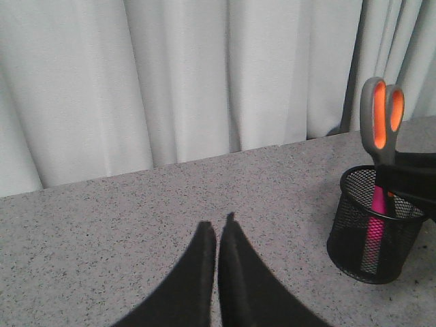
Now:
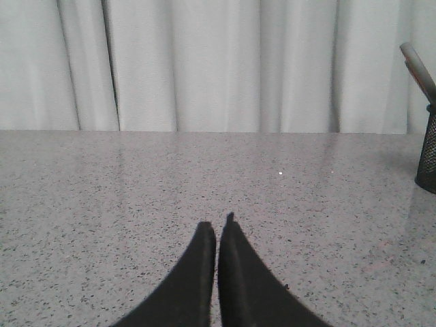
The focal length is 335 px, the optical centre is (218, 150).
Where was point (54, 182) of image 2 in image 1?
out of view
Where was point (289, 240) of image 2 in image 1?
out of view
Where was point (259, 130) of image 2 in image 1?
[151, 164]
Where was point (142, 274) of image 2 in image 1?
out of view
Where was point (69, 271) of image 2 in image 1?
out of view
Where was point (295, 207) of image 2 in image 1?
out of view
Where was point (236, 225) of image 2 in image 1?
on the gripper
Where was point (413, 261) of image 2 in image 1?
out of view
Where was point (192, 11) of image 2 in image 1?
[24, 27]
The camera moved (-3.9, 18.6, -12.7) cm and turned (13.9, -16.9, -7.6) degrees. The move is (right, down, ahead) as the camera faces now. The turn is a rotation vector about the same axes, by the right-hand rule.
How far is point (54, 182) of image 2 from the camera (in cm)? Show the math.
Match in image 1: out of view, so can't triangulate
Depth ≈ 41.1 cm
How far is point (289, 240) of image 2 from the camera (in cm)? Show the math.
Match in image 1: out of view, so can't triangulate
Depth ≈ 30.0 cm
